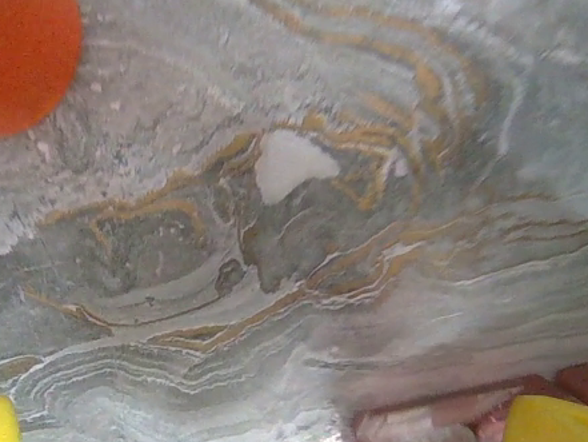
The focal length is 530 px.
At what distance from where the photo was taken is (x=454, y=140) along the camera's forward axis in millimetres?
142

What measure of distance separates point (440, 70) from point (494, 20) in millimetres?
18

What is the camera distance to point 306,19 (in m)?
0.136

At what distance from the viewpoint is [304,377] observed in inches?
5.68

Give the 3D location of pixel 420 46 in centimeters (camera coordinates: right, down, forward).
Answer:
(3.3, -4.5, 13.9)

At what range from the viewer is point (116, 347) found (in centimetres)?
13.9

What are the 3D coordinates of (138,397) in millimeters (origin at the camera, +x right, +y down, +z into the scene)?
(-43, 49, 141)

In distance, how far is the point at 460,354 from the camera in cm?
14.7

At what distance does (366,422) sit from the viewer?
14.3 centimetres

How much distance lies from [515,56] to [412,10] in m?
0.030

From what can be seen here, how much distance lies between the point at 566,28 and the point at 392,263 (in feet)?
0.248

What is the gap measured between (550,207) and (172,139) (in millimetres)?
102

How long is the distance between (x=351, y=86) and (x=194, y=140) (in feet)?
0.142

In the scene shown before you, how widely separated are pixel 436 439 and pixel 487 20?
0.108m

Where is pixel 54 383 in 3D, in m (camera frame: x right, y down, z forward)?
(-0.066, 0.045, 0.138)

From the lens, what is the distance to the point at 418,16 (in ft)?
0.453

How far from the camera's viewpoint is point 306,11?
0.135m

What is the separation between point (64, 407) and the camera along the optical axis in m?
0.139
